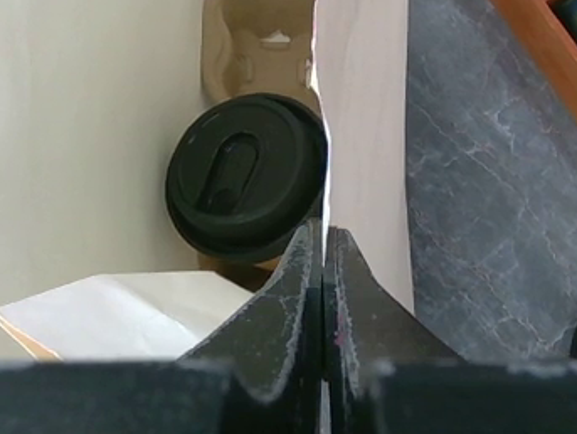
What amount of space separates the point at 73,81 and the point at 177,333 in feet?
0.523

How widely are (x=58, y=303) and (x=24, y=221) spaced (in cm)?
10.4

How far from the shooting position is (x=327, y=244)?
0.440ft

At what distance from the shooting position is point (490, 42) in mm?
464

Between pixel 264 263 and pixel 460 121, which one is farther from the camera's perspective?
pixel 460 121

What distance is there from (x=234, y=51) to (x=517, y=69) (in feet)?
0.678

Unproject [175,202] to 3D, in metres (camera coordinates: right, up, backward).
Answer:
(-0.054, 0.007, -0.326)

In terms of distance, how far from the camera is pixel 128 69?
31.5 centimetres

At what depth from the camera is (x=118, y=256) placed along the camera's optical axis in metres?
0.301

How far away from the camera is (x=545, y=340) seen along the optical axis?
0.436 m

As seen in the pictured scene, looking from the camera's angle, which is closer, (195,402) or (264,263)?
(195,402)

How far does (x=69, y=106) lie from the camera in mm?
279

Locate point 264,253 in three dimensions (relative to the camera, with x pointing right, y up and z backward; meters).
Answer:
(-0.011, -0.016, -0.313)

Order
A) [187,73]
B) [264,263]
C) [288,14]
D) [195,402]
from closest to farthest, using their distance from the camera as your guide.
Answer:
[195,402] < [264,263] < [187,73] < [288,14]

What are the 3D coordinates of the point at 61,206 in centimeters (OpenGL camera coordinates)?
(-9.1, 0.5, -27.3)

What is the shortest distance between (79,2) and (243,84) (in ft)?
0.495

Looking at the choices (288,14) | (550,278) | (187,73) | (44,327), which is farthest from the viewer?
(550,278)

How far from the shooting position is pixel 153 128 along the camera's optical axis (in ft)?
1.106

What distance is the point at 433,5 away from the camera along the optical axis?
0.468 m

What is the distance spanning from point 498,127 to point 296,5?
0.168 m

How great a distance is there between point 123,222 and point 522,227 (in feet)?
0.897

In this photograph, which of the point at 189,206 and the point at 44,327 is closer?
the point at 44,327

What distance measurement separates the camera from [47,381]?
1.42 inches
